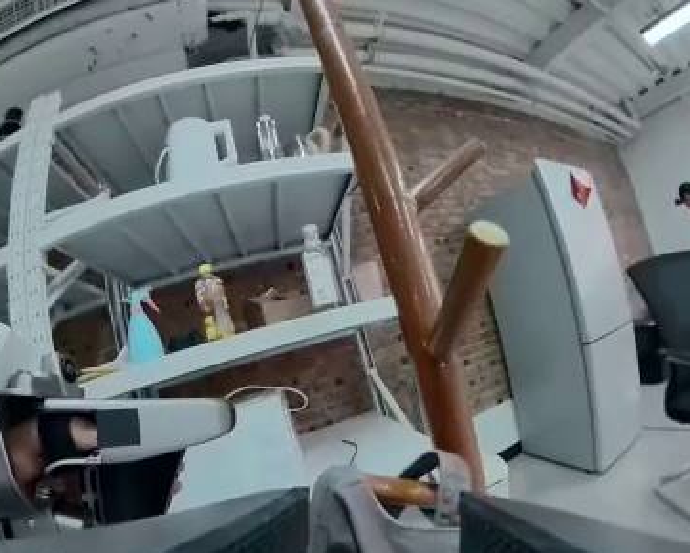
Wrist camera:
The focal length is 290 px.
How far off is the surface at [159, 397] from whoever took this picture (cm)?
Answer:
108.6 centimeters
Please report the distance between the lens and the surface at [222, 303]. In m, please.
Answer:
0.709 meters
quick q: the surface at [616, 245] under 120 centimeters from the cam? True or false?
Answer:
False
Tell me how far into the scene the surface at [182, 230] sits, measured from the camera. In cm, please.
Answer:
89.6 centimeters
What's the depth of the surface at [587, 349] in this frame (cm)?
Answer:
95.3 centimeters
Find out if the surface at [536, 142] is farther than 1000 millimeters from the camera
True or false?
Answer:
True
